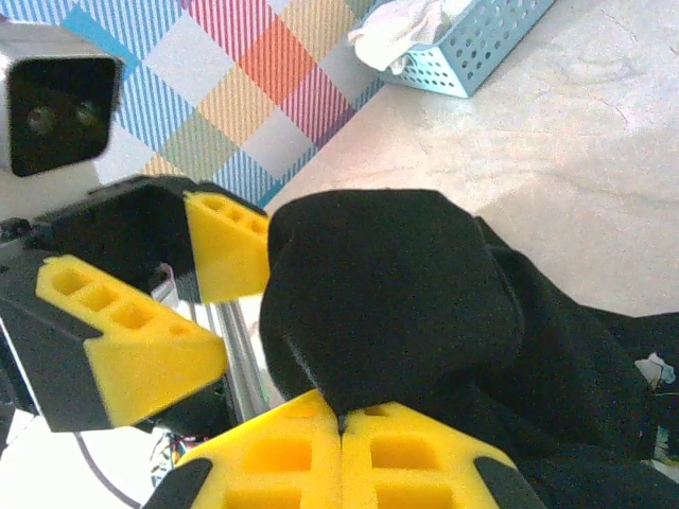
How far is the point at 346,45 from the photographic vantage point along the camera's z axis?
63.0 centimetres

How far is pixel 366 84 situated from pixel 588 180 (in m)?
0.431

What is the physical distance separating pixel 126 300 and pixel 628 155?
0.367 m

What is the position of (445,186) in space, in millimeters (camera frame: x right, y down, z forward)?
(115, -73, 434)

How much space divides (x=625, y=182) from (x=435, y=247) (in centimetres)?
28.8

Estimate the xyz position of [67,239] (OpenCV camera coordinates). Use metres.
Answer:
(-0.103, -0.006, 0.159)

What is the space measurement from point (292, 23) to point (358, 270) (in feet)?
1.946

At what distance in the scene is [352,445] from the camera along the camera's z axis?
0.066 m

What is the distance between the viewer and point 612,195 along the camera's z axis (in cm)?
31.6

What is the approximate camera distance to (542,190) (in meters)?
0.358

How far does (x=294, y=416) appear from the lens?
3.03 inches

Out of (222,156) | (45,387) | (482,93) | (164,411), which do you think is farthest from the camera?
(222,156)

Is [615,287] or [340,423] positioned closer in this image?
[340,423]

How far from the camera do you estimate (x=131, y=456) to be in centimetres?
54.1

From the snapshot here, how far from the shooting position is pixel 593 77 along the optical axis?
0.385 metres

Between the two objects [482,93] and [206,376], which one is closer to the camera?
[206,376]

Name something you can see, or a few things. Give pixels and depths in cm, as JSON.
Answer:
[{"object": "rounded hump", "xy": [393, 286], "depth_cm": 9.9}, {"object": "basket", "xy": [477, 48], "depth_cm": 44.9}]

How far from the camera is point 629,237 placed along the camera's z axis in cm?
29.3
